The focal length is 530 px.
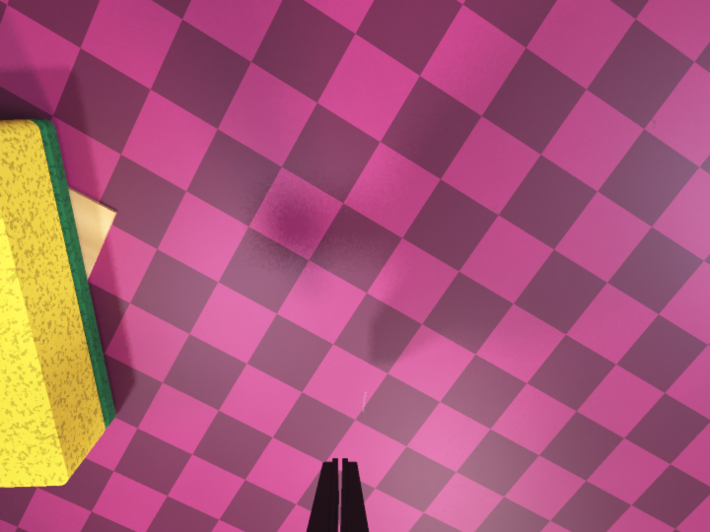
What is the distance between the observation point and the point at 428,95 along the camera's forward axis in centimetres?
13.4

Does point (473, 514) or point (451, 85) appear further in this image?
point (473, 514)

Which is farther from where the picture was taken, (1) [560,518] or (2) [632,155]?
(1) [560,518]

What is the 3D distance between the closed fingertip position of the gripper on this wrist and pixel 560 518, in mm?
96

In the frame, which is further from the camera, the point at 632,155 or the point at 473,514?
the point at 473,514

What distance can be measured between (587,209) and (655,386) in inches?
2.42

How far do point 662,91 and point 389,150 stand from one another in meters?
0.071

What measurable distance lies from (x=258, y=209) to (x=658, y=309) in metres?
0.118

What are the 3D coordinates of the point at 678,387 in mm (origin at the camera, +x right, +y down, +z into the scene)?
(98, 37, 160)

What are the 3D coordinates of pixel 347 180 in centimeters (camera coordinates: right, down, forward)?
(-0.2, -2.3, 14.1)

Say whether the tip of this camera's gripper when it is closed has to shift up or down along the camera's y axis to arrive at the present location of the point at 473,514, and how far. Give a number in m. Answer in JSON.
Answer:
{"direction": "down", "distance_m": 0.034}

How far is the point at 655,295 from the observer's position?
0.151 m

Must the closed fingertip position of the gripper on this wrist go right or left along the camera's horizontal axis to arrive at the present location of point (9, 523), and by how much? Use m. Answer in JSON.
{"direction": "left", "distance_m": 0.113}

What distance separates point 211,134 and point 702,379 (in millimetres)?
160

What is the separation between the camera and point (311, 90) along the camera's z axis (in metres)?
0.134

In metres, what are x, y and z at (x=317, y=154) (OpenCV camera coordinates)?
(-0.010, -0.030, 0.139)

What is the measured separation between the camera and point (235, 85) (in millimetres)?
134

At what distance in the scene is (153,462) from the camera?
16.9cm

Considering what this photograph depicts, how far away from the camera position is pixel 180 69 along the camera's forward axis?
13.2 centimetres

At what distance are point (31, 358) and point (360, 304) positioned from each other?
0.273 feet

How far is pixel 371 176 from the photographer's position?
141mm

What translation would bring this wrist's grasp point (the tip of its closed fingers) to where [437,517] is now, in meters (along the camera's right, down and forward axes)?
(0.031, 0.035, 0.054)

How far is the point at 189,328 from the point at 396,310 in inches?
2.40

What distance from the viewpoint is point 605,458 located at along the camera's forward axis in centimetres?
16.8

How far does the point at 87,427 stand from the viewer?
0.474ft
